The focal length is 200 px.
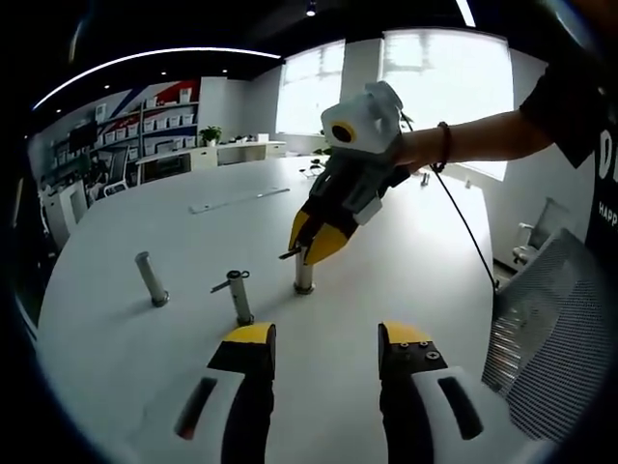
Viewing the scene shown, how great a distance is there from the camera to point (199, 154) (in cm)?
229.9

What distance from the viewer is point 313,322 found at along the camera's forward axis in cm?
19.9

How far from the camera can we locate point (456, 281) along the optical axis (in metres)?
0.271

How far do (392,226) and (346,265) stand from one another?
0.192 meters

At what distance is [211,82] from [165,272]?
19.141ft

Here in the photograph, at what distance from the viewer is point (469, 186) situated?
124.4 cm

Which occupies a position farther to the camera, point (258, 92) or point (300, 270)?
point (258, 92)

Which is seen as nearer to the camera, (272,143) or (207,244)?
(207,244)

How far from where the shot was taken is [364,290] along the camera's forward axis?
0.249 m

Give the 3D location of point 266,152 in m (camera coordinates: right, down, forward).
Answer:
(-0.905, -1.346, 3.026)

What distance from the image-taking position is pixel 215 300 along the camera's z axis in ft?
0.675

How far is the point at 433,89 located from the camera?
1713 millimetres

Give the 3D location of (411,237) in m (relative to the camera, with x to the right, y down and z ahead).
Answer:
(0.183, 0.003, 0.393)

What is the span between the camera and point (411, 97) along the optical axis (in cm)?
194.3

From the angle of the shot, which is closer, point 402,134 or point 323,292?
point 402,134

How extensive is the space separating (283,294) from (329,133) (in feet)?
0.611

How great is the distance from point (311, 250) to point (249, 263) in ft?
0.396
